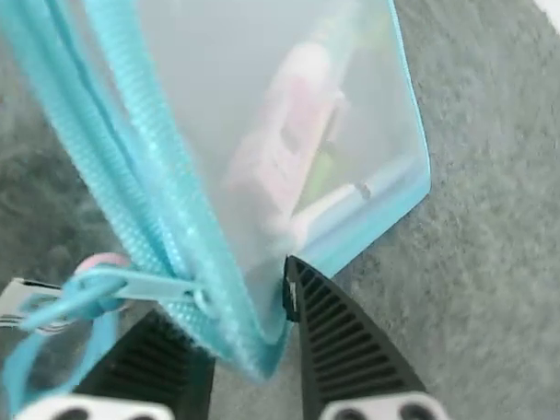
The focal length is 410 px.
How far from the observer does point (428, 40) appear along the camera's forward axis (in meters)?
0.287

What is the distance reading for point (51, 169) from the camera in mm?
198

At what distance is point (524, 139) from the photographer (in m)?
0.282

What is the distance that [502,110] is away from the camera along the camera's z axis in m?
0.283

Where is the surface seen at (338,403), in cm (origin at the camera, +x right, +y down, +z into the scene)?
(1.1, 3.7, 7.9)

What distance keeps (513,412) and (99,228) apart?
0.245 metres

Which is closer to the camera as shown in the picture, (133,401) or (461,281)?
(133,401)

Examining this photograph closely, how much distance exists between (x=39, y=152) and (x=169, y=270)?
0.131 m

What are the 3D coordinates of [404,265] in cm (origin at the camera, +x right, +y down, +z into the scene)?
(7.1, 3.2, 23.7)

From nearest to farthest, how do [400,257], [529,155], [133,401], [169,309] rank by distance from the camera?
1. [133,401]
2. [169,309]
3. [400,257]
4. [529,155]

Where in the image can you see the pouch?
(352, 70)

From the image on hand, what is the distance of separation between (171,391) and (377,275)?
0.539ft

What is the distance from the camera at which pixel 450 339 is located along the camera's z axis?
234 mm

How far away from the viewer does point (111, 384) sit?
8.1 cm

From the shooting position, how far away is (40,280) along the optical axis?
189 mm

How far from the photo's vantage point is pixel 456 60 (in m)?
0.286

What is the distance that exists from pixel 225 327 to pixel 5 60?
0.608 feet
